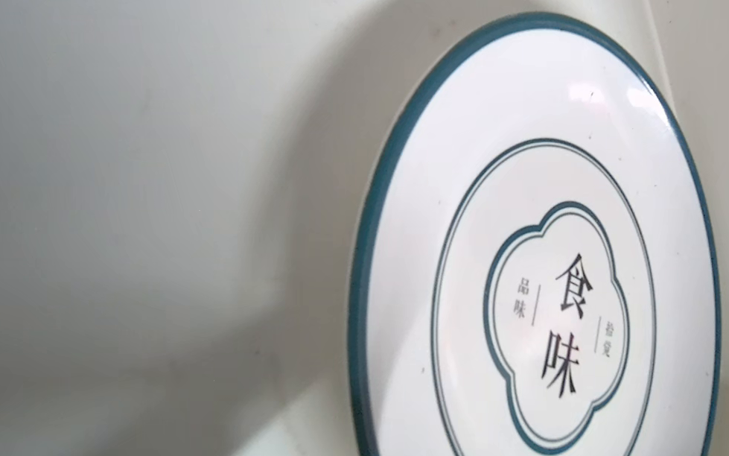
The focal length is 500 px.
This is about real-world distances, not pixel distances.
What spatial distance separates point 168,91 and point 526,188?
3.93 inches

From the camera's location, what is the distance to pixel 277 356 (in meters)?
0.117

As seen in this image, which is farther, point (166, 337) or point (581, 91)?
point (581, 91)

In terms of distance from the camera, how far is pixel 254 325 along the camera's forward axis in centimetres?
11.5

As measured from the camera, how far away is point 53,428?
0.099 metres

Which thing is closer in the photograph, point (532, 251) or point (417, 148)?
point (417, 148)

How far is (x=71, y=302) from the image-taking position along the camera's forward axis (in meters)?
0.101

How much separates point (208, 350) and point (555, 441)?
11.0 cm

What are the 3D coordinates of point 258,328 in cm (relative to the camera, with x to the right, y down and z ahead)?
(-2.1, 2.0, 11.6)

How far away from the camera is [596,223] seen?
0.172 m

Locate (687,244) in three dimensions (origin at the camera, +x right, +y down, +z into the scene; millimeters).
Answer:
(138, 6, 191)

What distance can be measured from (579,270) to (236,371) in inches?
4.59

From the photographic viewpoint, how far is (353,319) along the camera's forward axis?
117mm

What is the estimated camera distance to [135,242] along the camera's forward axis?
10.5cm

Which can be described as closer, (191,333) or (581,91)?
(191,333)

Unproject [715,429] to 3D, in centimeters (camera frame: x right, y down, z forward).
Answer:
(15.9, 8.6, 20.2)

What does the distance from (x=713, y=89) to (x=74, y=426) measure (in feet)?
0.731

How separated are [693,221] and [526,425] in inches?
4.56

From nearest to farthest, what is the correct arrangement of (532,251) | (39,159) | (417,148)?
1. (39,159)
2. (417,148)
3. (532,251)

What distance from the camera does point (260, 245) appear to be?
0.116m

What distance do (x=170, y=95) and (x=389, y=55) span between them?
53mm

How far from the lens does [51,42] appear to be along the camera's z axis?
9.9 cm

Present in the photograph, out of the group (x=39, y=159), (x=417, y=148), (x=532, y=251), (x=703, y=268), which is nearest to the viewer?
(x=39, y=159)
